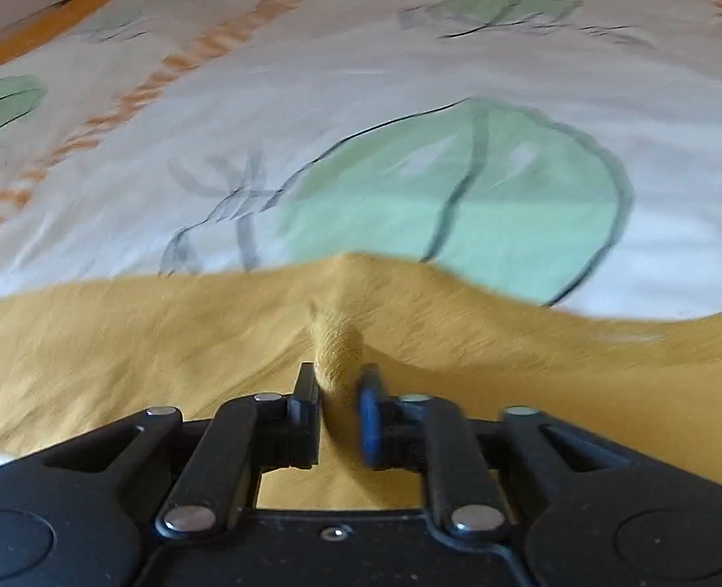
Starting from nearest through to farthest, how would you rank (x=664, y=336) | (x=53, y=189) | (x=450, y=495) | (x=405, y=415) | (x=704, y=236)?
(x=450, y=495) → (x=405, y=415) → (x=664, y=336) → (x=704, y=236) → (x=53, y=189)

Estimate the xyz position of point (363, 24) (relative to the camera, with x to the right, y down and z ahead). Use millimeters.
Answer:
(7, -362, 589)

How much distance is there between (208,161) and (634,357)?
33.0 cm

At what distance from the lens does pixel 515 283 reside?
229 mm

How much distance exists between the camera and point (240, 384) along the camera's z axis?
20.7 centimetres

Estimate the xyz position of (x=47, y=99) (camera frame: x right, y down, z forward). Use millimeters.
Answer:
(-420, -256, 517)

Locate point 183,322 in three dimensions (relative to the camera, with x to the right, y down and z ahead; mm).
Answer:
(-91, 16, 239)

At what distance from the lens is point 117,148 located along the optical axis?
41.2cm

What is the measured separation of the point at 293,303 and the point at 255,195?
0.390 ft

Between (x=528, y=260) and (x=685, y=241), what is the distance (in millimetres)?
92

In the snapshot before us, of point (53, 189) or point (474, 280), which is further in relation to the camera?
point (53, 189)

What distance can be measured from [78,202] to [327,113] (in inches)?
8.94

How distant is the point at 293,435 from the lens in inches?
3.87

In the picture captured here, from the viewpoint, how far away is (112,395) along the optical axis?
20.7 centimetres

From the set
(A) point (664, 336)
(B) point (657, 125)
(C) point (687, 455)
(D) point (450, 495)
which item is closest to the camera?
(D) point (450, 495)

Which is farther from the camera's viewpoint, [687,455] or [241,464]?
[687,455]

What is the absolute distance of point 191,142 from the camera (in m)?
0.399

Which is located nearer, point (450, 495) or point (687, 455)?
point (450, 495)

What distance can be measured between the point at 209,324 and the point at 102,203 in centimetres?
18.7

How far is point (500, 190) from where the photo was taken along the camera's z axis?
0.924ft

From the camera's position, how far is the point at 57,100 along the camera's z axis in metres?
0.521

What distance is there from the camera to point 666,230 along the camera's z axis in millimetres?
228

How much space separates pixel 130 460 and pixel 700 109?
1.459ft
